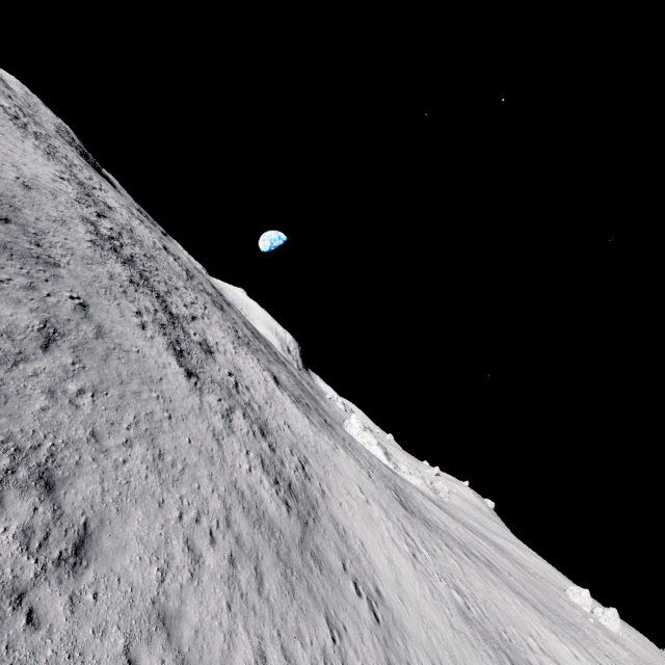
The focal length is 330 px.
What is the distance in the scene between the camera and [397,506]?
31938 mm

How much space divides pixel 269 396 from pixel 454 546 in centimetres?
2462

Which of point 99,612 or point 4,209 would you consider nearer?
point 99,612

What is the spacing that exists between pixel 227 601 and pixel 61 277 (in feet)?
49.7

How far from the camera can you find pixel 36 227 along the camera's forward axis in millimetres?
17359

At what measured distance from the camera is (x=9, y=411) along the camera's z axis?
26.9ft

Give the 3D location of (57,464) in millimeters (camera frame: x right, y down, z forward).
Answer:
(-6767, 3262, 8188)

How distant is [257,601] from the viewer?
1002cm

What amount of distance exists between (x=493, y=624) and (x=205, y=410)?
81.9ft

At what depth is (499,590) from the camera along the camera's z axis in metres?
30.5

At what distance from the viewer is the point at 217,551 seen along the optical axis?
1027cm

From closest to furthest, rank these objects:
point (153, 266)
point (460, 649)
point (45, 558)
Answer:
point (45, 558), point (460, 649), point (153, 266)

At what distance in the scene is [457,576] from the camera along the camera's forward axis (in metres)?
26.6

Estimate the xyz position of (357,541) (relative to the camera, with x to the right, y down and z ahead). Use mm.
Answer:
(1446, 11895, 18891)

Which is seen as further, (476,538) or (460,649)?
(476,538)

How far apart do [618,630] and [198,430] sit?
68.1 m

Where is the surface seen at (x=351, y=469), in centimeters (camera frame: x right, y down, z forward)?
(181, 1284, 3125)

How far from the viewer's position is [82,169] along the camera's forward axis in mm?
49250

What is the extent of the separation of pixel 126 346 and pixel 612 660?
52260 millimetres

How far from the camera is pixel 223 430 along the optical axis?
16812 millimetres

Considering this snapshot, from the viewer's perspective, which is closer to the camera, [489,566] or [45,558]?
[45,558]

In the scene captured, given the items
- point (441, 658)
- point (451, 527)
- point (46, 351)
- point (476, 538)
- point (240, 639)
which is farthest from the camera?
point (476, 538)

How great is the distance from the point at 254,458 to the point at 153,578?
907cm
